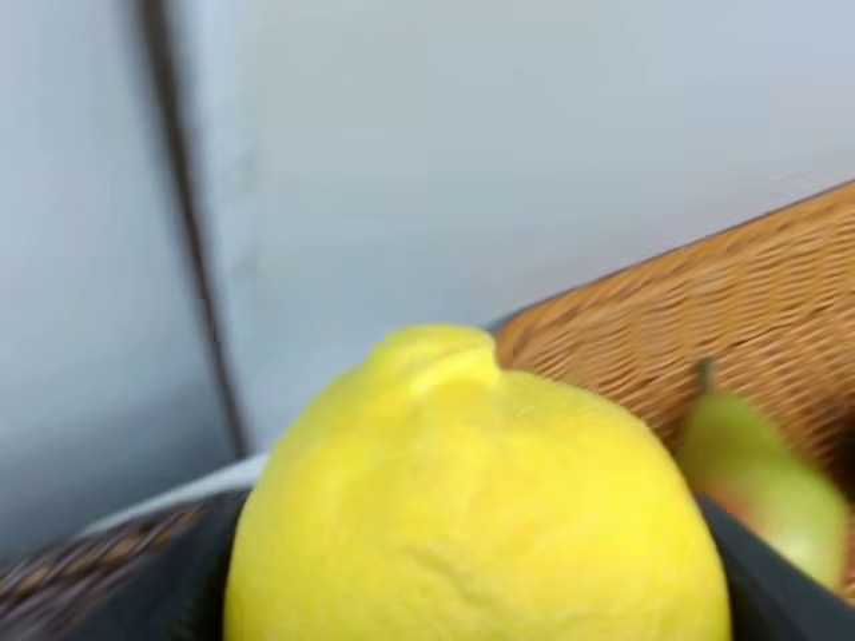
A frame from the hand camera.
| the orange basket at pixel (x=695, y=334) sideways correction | 10.8 cm to the right |
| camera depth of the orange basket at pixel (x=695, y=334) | 34.4 cm |
